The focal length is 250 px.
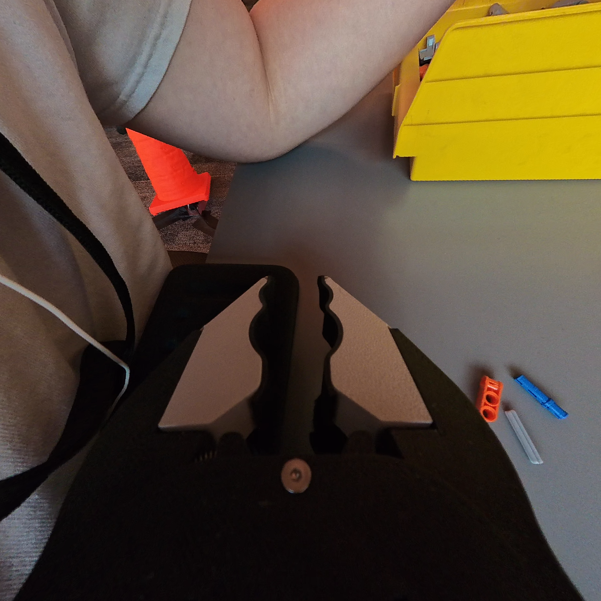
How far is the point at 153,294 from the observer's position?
0.181 m

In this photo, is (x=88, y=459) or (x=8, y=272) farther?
(x=8, y=272)

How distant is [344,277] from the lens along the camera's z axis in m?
0.187

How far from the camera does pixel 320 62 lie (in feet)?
0.619

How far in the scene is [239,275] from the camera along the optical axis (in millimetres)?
178

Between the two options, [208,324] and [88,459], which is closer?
[88,459]

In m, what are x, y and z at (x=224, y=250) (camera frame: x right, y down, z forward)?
(-0.065, -0.042, 0.216)

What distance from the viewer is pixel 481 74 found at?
14.4 cm

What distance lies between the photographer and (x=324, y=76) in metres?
0.194

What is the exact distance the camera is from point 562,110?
0.504ft

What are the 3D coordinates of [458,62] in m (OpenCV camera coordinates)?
(0.088, -0.132, 0.140)

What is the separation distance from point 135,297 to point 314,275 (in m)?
0.123

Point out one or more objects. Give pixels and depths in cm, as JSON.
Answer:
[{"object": "blue pin", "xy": [541, 400], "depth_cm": 13.0}, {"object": "orange connector", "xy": [489, 402], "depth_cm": 13.0}, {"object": "white axle", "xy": [523, 435], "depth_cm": 12.5}, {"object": "grey tabletop", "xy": [390, 247], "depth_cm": 19.3}]

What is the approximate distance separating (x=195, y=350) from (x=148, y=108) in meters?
0.201

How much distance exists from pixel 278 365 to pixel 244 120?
0.651 ft

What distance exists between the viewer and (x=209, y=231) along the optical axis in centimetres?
118.7

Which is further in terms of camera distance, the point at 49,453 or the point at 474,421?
the point at 49,453

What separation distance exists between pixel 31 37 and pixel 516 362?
0.951ft
